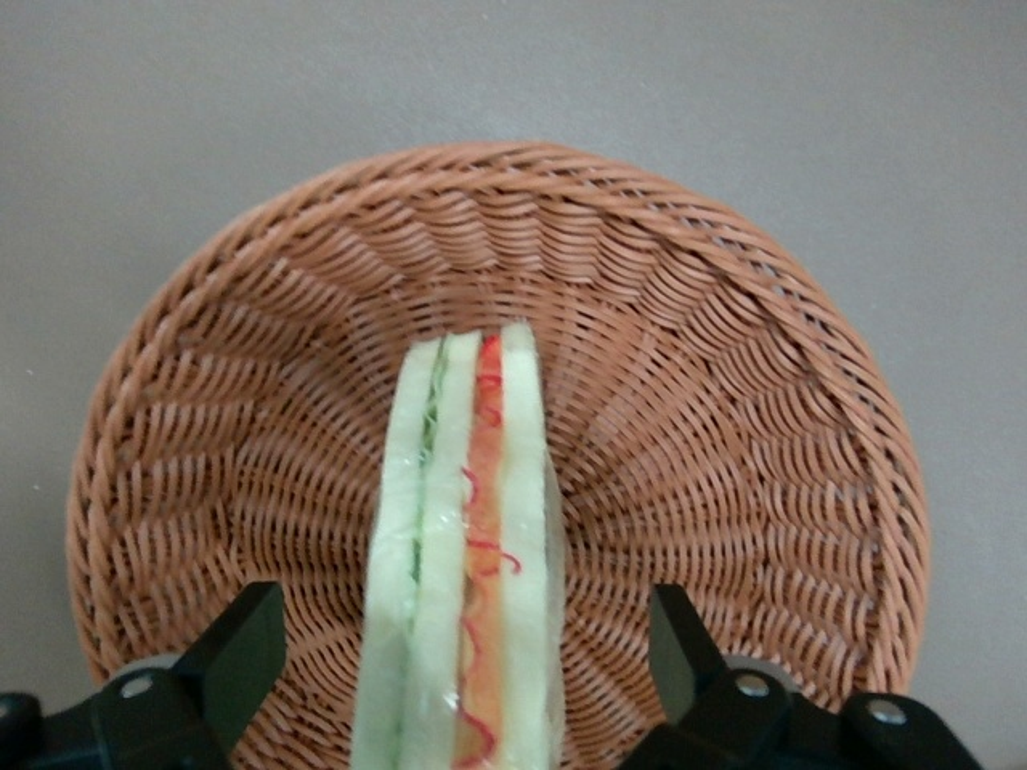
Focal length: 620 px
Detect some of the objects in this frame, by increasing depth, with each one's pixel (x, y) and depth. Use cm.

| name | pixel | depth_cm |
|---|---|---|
| wrapped sandwich | [459, 668] | 15.3 |
| brown wicker basket | [718, 427] | 24.2 |

